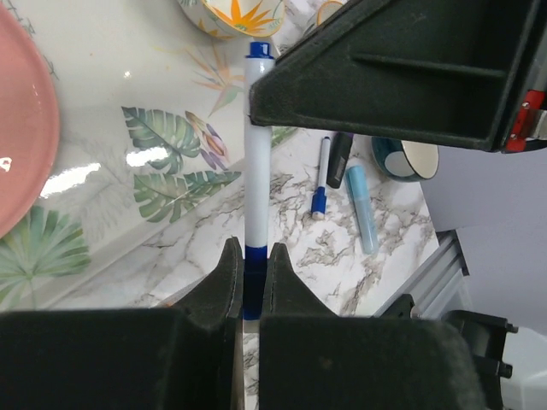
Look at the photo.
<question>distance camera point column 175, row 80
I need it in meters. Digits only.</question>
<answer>0.295</answer>
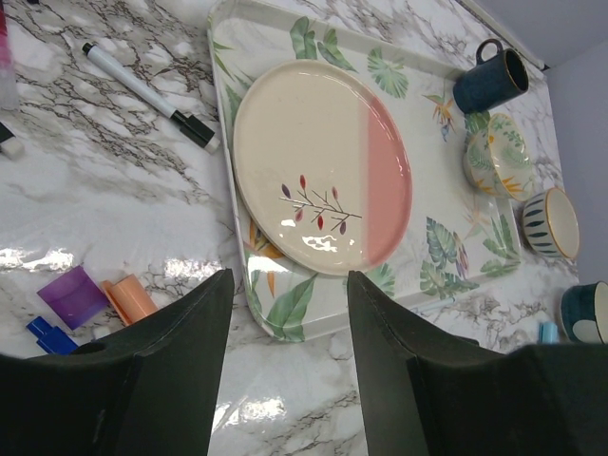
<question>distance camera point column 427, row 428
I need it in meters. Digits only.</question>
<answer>0.060</answer>
